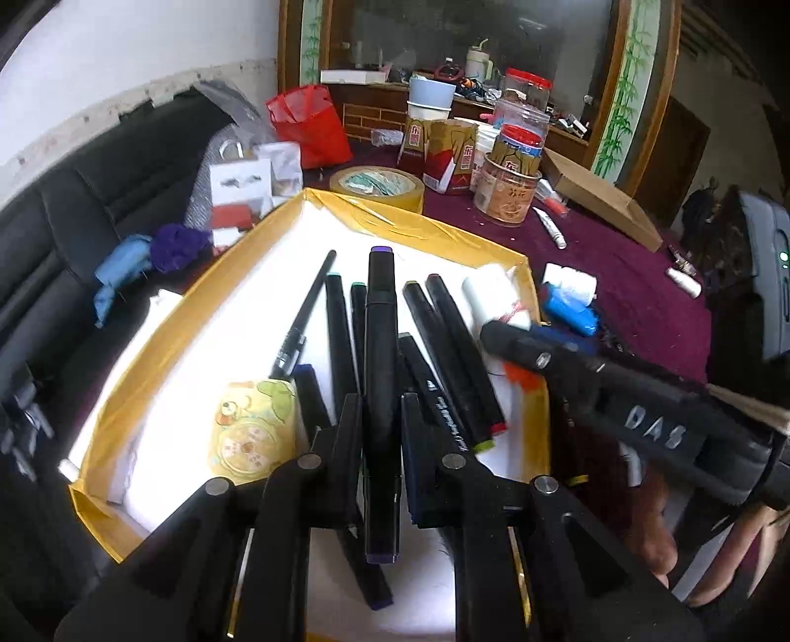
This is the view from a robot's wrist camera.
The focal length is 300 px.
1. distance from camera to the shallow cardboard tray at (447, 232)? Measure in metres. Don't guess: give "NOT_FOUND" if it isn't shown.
0.271m.
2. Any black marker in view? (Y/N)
Y.
